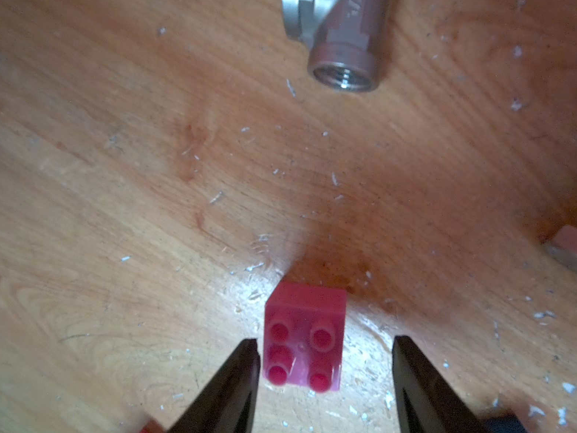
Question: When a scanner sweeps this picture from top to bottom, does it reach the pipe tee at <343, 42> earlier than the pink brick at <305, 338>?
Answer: Yes.

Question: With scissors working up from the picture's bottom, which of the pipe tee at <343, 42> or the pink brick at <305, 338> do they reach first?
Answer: The pink brick.

